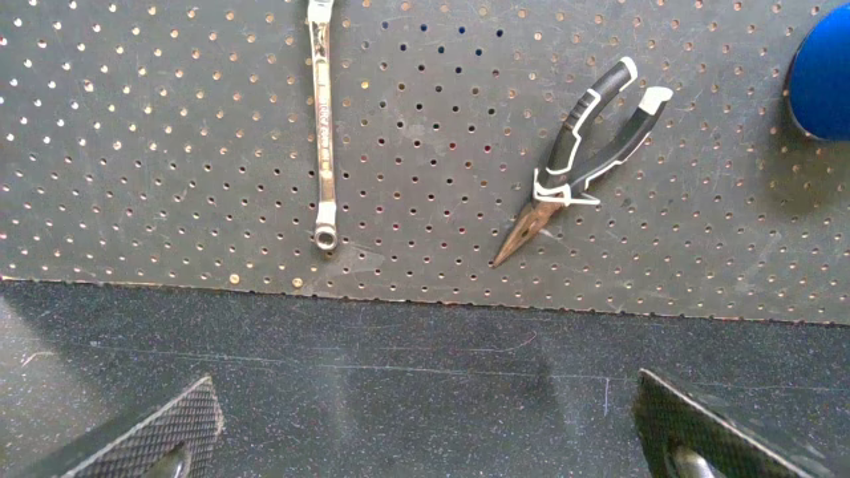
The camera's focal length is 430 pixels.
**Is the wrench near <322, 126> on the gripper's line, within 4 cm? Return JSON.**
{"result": false}

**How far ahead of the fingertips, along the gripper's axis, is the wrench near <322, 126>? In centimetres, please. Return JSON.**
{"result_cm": 23.0}

